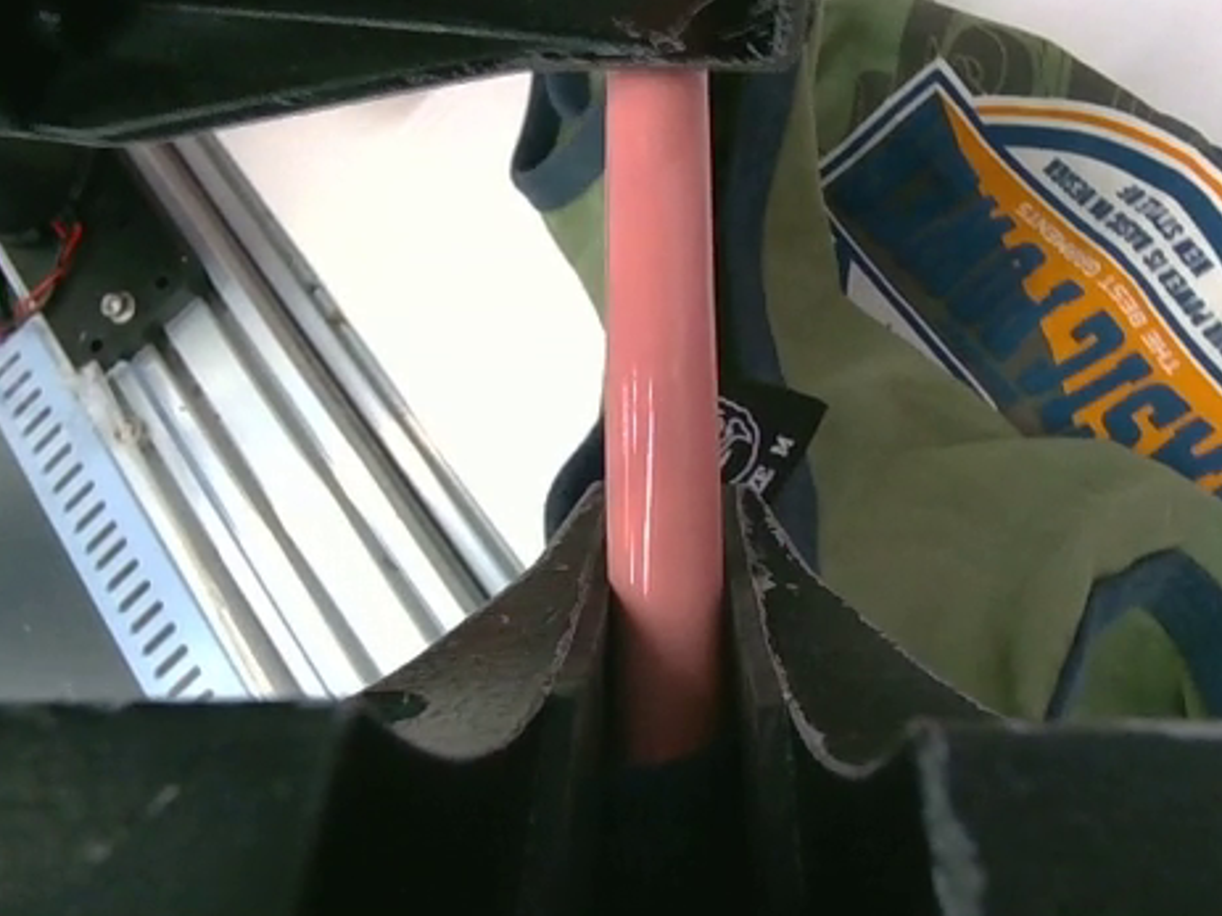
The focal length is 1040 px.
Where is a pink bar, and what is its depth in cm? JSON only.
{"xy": [661, 299], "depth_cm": 10.9}
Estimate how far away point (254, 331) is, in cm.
43.3
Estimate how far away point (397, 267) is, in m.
0.42
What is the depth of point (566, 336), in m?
0.40
